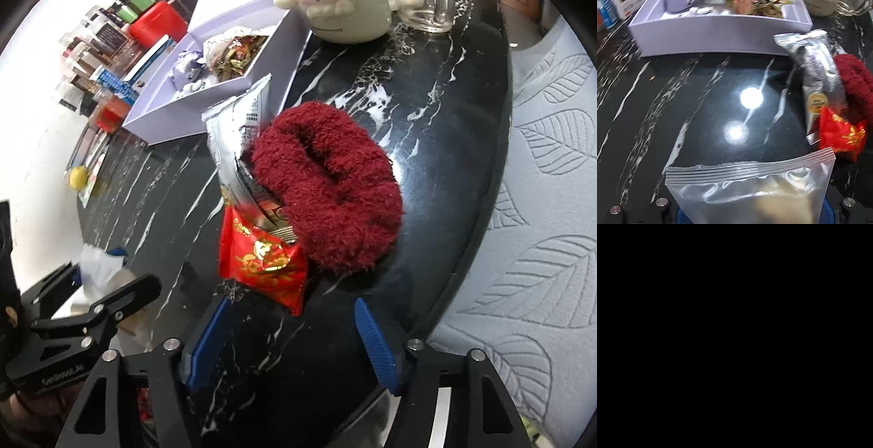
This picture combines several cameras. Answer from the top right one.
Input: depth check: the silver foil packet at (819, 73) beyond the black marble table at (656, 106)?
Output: nope
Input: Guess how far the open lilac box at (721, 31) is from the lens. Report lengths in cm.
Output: Roughly 18.2 cm.
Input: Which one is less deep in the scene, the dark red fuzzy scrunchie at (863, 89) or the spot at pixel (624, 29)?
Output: the dark red fuzzy scrunchie at (863, 89)
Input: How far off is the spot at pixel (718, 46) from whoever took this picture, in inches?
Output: 8.1 in or so.
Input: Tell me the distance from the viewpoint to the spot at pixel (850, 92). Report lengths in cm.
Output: Approximately 14.5 cm.
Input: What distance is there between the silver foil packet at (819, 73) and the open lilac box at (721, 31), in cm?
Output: About 11.7 cm.
